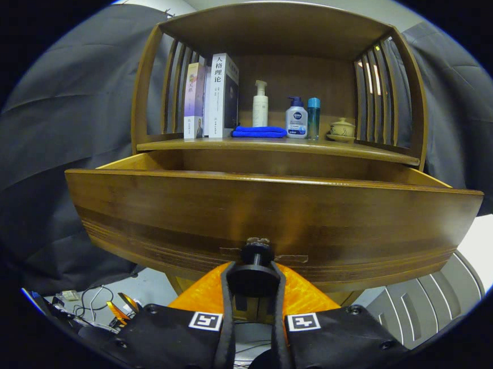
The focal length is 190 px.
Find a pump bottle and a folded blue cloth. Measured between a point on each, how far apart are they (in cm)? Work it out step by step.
Pump bottle: pixel (260, 104), depth ≈ 46.5 cm
Folded blue cloth: pixel (259, 132), depth ≈ 44.5 cm
Offset across the image ≈ 10.8 cm
Depth offset = 46.5 - 44.5 = 2.0 cm
Straight-line distance = √(offset across the image² + depth offset²) = √(10.8² + 2.0²) = 11.0 cm
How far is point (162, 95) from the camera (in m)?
0.348
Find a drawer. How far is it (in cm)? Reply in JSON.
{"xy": [277, 213], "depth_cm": 12.8}
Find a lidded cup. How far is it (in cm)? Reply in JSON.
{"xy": [342, 129], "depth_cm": 46.5}
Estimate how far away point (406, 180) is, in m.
0.246
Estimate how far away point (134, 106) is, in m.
0.267
